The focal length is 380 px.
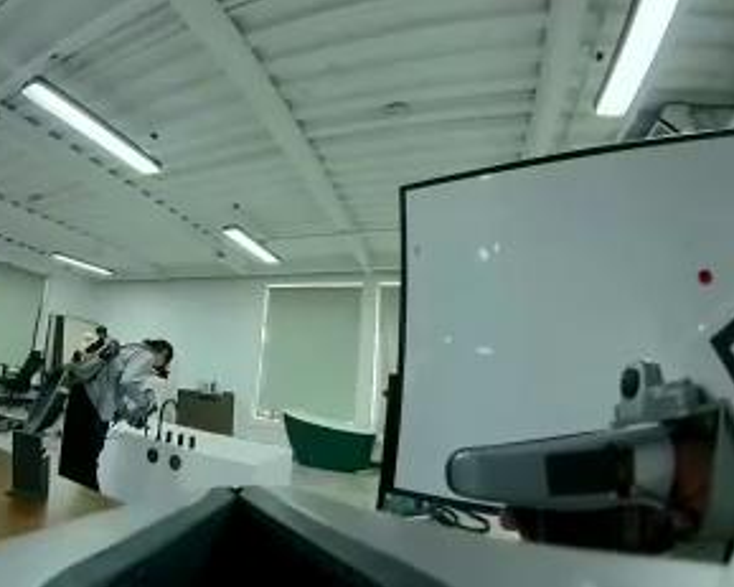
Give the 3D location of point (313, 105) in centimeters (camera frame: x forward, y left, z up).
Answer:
(241.8, 29.3, 125.2)

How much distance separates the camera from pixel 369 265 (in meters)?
5.000

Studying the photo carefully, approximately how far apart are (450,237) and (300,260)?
3995mm

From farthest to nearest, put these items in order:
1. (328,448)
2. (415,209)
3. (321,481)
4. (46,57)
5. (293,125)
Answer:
1. (328,448)
2. (321,481)
3. (293,125)
4. (46,57)
5. (415,209)

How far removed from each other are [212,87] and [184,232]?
2265 millimetres

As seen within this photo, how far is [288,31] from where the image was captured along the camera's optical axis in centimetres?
183.2

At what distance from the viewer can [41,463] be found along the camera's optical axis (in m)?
0.628

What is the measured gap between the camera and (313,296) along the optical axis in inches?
200.42

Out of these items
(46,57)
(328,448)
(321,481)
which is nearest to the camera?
(46,57)

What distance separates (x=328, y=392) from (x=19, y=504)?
14.553 ft

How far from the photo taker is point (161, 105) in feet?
7.215

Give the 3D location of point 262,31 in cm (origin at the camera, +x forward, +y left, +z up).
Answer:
(178.3, 46.1, 141.8)

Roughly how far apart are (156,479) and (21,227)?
4.051 meters

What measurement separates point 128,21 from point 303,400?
444.2 centimetres

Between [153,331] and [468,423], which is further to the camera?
[153,331]

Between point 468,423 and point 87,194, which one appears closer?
point 468,423

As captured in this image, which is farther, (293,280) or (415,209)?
(293,280)

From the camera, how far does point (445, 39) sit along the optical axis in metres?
1.981

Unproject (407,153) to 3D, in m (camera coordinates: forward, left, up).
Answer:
(3.031, -0.352, 1.080)

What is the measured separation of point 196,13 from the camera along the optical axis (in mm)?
1416

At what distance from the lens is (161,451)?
7.181 feet

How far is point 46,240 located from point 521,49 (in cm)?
561.9

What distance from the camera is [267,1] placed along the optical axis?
5.297 ft
